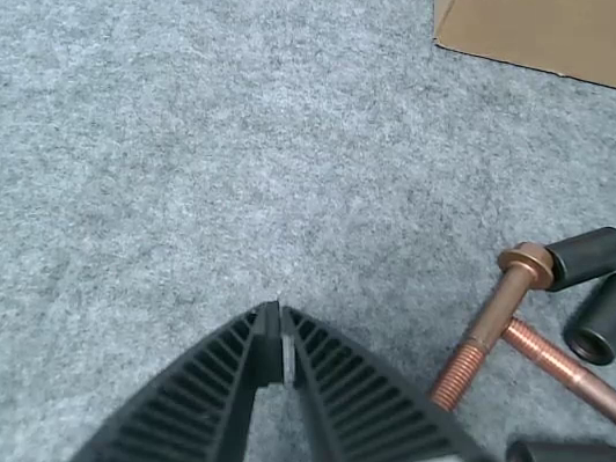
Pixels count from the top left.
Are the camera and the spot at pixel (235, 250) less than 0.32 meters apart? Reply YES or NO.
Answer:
YES
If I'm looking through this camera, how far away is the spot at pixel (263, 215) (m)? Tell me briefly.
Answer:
The depth of the spot at pixel (263, 215) is 0.200 meters.
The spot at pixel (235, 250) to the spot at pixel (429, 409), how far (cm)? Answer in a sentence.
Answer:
The spot at pixel (429, 409) lies at a distance from the spot at pixel (235, 250) of about 11.4 centimeters.
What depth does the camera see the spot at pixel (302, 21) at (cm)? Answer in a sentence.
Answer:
The camera sees the spot at pixel (302, 21) at a depth of 25.1 centimeters.
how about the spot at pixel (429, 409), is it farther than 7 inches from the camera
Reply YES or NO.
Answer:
NO
